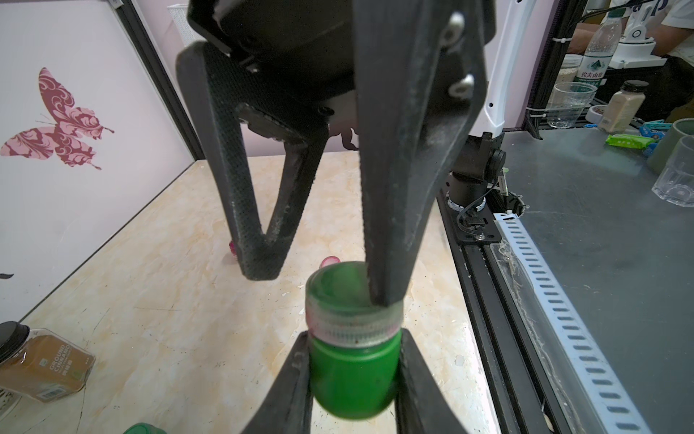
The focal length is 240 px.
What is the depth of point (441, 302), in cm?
34.3
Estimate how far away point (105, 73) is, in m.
0.568
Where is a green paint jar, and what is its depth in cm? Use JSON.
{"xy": [352, 329], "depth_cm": 6.9}
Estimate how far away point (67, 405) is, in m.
0.297
